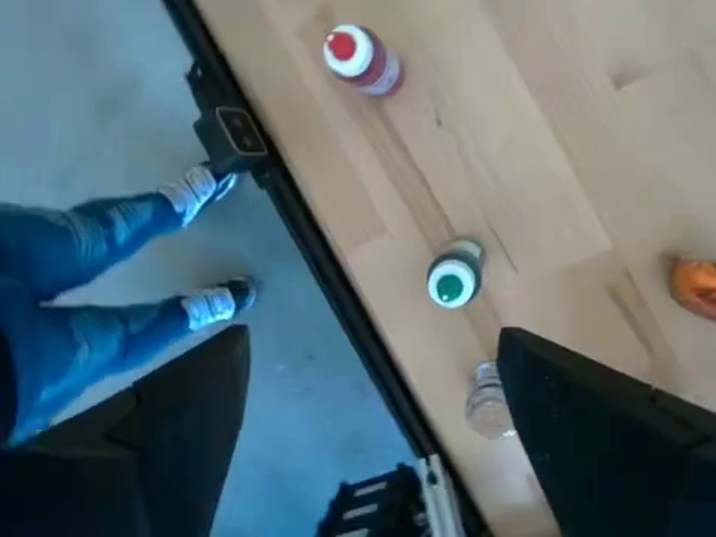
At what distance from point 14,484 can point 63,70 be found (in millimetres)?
1809

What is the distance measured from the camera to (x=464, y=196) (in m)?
0.38

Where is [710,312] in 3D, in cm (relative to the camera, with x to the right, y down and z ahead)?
(22.5, 2.8, 31.9)

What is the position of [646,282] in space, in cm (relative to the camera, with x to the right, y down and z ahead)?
(20.6, 1.0, 35.5)

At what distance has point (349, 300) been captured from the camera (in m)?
0.42

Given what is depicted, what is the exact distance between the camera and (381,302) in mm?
417

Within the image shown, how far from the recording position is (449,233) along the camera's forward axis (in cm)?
38.8

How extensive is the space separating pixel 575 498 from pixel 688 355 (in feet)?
1.12

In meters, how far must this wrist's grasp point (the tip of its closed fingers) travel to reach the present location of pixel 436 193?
0.29

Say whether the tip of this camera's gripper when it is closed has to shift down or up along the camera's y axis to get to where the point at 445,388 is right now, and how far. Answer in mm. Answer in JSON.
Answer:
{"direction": "down", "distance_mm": 84}

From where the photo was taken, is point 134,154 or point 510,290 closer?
point 510,290

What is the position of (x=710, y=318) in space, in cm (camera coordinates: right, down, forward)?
(23.0, 3.3, 32.7)

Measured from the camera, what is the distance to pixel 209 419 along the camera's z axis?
3.14 inches

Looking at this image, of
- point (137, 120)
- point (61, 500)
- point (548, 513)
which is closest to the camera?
point (61, 500)

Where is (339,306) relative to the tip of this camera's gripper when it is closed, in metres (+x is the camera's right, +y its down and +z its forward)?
(-0.022, 0.015, 0.317)

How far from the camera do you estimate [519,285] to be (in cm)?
38.0

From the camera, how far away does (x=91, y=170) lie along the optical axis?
151.1 centimetres

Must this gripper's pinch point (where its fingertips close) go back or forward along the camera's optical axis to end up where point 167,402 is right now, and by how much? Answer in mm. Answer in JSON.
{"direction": "back", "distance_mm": 41}

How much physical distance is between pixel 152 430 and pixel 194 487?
1.9cm

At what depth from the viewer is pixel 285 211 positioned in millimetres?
420

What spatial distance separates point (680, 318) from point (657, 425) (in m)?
0.34

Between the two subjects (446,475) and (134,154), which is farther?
(134,154)

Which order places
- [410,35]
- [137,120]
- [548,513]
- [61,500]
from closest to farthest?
[61,500] < [410,35] < [548,513] < [137,120]

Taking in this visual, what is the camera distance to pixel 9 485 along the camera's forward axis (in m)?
0.04

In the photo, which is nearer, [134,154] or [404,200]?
[404,200]

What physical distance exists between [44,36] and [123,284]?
2.689 ft

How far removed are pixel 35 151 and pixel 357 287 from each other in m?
1.63
